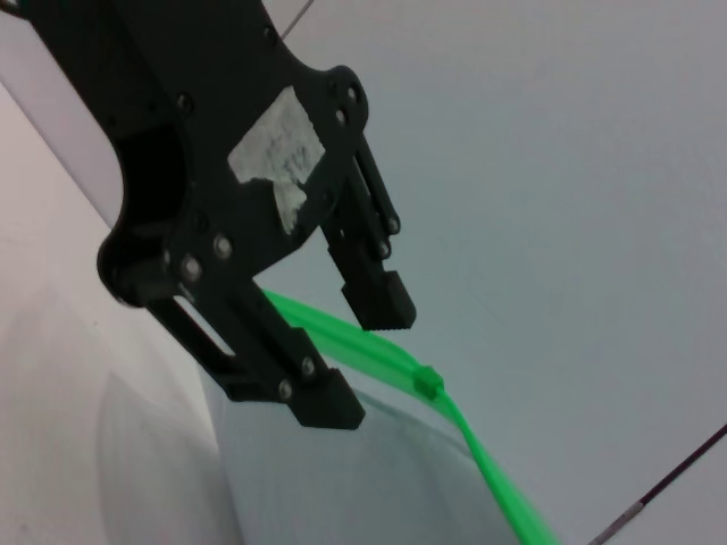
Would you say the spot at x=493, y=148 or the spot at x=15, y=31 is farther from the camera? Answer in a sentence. The farther one is the spot at x=15, y=31.
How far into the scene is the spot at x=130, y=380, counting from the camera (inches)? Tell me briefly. Depth: 17.0 in.
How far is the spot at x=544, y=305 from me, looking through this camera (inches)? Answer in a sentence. That's 17.0 in.
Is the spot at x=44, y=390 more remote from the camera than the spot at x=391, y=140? no
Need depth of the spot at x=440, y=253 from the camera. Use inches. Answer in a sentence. That's 18.2 in.
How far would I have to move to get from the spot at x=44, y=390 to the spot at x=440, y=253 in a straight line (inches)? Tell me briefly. roughly 9.9 in
